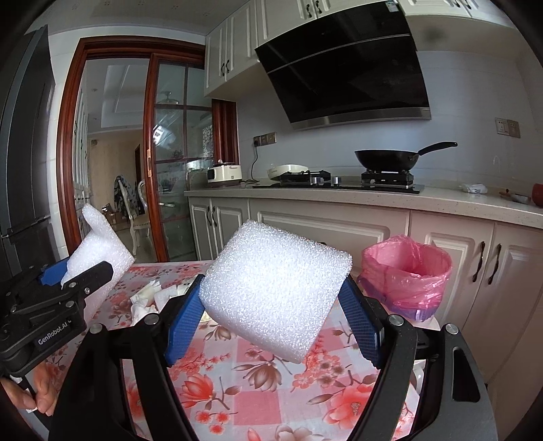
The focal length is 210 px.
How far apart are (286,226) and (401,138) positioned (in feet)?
2.686

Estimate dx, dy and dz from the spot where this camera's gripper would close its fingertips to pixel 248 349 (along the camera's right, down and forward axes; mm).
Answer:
(-41, 167, 168)

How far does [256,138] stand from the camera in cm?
169.6

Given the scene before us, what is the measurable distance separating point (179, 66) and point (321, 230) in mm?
1930

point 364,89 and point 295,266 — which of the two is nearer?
point 295,266

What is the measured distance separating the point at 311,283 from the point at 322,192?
64.8 centimetres

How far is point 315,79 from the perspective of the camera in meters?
0.961

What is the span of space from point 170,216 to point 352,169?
1477 millimetres

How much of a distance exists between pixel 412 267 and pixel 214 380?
1.856 feet

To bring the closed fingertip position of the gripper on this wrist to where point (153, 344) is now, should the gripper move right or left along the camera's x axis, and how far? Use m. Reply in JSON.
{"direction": "left", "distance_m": 0.043}

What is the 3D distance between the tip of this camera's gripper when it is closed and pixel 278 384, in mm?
206

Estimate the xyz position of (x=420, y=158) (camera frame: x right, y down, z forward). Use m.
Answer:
(0.804, -0.359, 0.893)

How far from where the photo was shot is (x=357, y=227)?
68.0cm

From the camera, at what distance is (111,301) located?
40.0 cm

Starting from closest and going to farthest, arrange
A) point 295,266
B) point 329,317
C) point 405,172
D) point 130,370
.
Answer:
1. point 295,266
2. point 130,370
3. point 329,317
4. point 405,172

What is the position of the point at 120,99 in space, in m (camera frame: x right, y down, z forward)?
(-2.985, -2.465, 2.741)

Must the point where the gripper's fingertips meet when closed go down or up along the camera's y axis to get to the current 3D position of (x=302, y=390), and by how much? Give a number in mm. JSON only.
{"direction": "down", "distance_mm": 183}

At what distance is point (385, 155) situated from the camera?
2.307 ft

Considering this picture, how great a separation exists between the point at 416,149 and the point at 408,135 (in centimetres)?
9.2

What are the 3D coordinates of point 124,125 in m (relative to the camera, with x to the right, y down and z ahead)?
(-3.418, -2.293, 3.521)

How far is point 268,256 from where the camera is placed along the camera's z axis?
113 mm

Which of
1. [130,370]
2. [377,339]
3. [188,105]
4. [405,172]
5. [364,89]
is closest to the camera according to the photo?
[377,339]

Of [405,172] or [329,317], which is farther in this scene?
[405,172]

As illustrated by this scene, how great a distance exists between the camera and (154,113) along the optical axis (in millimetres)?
1352

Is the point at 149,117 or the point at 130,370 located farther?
the point at 149,117

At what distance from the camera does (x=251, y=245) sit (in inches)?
4.69

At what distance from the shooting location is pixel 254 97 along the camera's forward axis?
1611 mm
